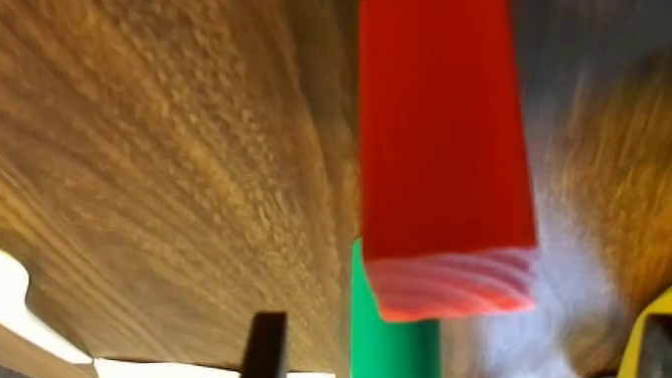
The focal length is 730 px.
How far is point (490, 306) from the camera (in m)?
0.134
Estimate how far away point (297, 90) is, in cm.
17.5
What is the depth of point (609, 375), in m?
0.384
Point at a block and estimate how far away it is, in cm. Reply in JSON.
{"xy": [447, 202], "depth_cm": 12.2}
